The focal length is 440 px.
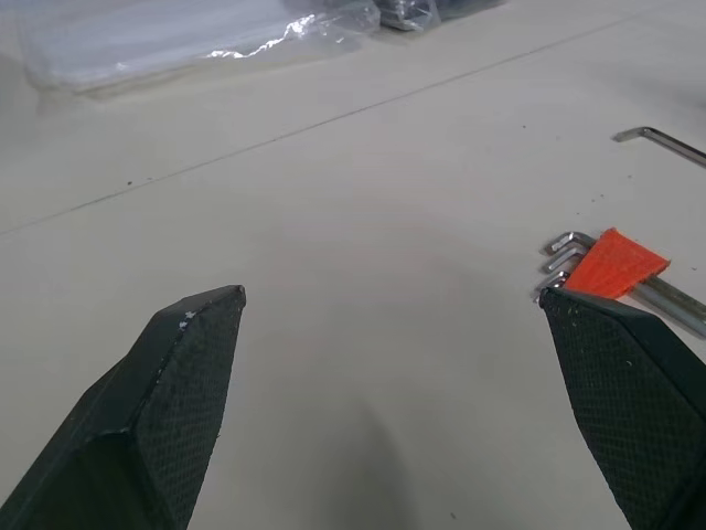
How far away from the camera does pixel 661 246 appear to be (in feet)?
0.671

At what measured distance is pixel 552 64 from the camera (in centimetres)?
36.1

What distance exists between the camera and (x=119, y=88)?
31.4cm

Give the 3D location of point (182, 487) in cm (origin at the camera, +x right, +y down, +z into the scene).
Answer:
(-2.6, 3.4, 6.6)

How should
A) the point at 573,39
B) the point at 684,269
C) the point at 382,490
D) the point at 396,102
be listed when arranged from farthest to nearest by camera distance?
the point at 573,39, the point at 396,102, the point at 684,269, the point at 382,490

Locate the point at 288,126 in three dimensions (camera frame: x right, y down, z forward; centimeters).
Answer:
(-4.3, -9.2, 28.1)

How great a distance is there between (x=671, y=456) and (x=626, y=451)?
1.1cm

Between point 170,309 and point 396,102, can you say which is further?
point 396,102

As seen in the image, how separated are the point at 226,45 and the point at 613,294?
13.01 inches

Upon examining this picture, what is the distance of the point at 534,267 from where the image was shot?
0.193 metres

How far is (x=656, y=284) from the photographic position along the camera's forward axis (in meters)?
0.185

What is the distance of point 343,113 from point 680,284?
215 mm

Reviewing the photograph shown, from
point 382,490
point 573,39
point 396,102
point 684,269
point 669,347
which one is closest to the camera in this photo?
point 669,347

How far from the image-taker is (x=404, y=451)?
0.420 feet

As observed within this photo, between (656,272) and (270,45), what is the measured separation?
1.096 feet

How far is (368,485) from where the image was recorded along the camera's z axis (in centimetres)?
12.2

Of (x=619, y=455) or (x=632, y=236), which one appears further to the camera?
(x=632, y=236)

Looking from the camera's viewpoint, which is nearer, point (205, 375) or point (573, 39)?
point (205, 375)

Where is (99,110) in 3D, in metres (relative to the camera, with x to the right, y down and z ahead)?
(-0.177, -0.109, 0.298)

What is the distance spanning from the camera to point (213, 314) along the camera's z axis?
0.082 m

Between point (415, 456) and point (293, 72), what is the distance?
30.4 cm

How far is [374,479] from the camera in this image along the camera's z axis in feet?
0.403

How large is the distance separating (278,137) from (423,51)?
0.184 meters
